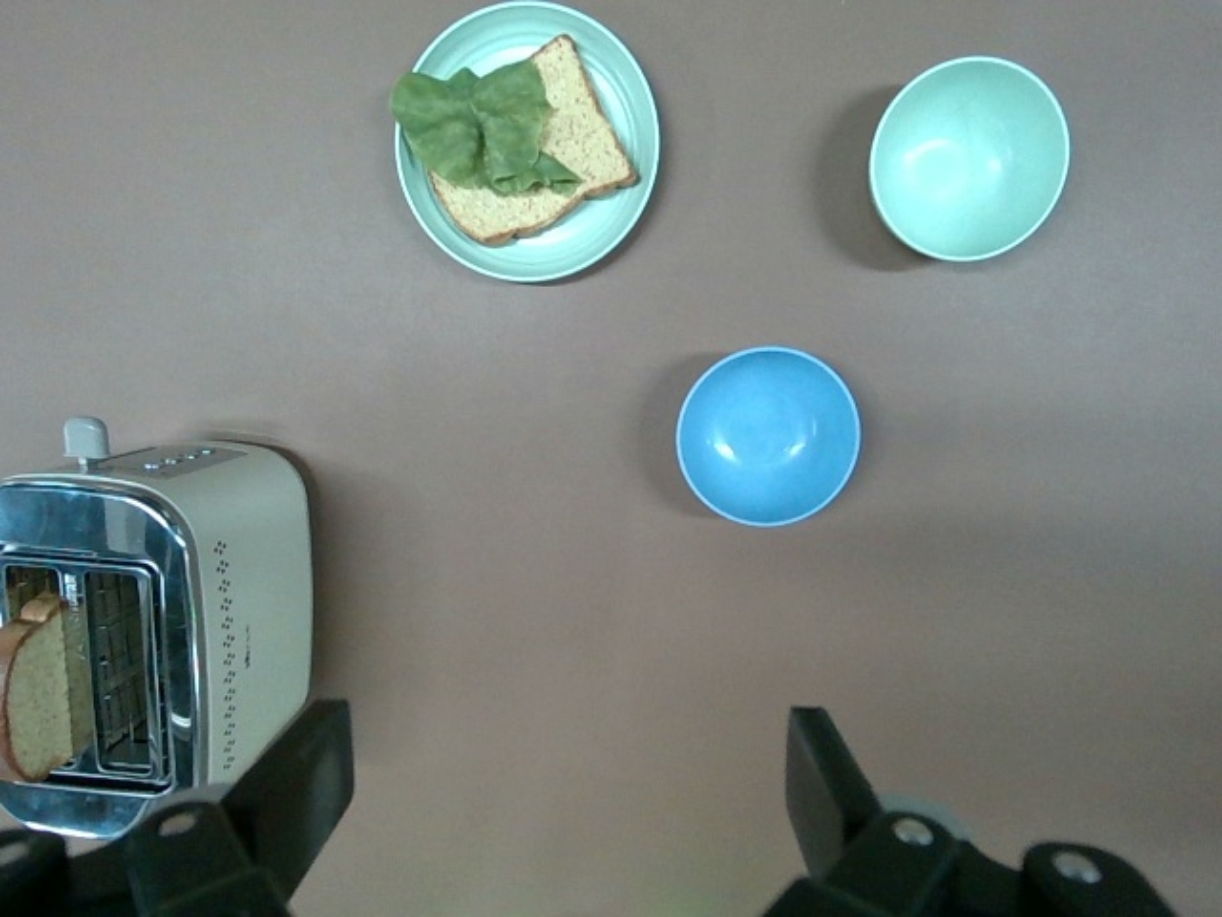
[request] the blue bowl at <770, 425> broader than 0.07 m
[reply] yes
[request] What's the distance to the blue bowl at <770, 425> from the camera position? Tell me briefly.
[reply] The depth of the blue bowl at <770, 425> is 0.598 m.
